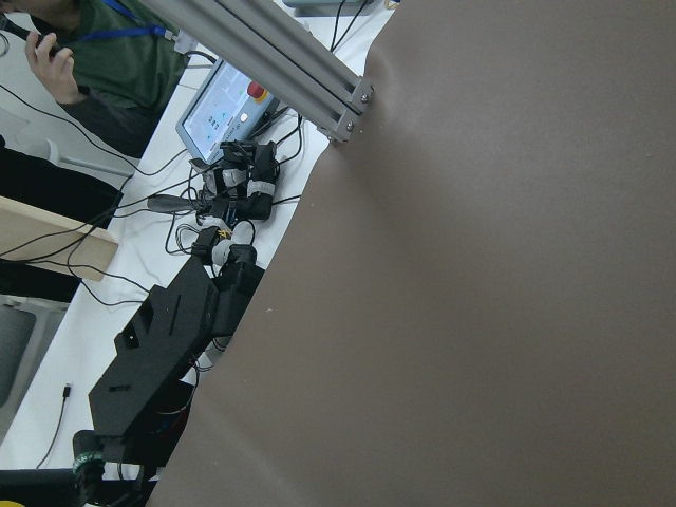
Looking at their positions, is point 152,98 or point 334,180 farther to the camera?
point 152,98

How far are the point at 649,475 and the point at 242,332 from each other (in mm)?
394

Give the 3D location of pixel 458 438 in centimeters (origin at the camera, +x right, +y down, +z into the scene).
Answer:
(8.8, 13.4, 36.0)

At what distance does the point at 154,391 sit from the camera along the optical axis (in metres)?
0.574

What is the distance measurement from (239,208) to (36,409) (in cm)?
74.3

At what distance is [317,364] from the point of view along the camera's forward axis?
46.7 centimetres

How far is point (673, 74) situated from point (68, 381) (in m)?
1.114

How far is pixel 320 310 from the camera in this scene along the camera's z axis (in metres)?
0.484

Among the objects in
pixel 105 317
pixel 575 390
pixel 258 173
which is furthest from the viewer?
pixel 105 317

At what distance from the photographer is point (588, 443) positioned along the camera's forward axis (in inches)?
12.10

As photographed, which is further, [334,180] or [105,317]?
[105,317]

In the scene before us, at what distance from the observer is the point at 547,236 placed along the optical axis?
36.1 cm

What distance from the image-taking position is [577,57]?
1.267ft

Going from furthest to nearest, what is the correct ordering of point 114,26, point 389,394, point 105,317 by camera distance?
1. point 114,26
2. point 105,317
3. point 389,394

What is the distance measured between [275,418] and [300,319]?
0.099 m

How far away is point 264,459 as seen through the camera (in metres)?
0.475

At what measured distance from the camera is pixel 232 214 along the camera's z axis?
0.735 meters

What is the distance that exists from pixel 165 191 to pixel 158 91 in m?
0.514

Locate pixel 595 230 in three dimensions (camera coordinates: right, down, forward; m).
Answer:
(0.178, -0.018, 0.341)

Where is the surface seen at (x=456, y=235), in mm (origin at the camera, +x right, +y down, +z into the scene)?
(99, -18, 410)

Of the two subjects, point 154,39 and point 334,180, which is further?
point 154,39

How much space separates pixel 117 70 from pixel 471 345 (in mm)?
1270

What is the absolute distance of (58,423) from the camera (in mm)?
990
